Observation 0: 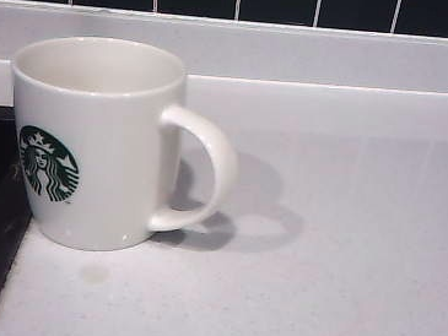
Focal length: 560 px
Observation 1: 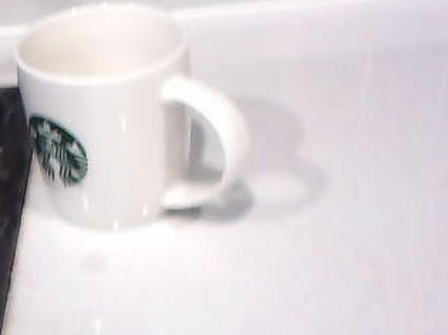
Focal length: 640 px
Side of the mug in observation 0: left.
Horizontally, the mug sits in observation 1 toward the left.
